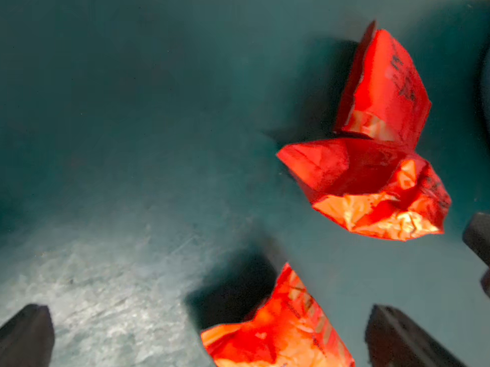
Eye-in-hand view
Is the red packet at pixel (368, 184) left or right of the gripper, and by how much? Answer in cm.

About 6.9 cm right.

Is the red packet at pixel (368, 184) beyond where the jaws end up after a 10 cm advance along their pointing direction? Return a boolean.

False

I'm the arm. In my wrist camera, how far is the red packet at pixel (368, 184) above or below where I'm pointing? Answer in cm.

Estimate: 0.3 cm up.

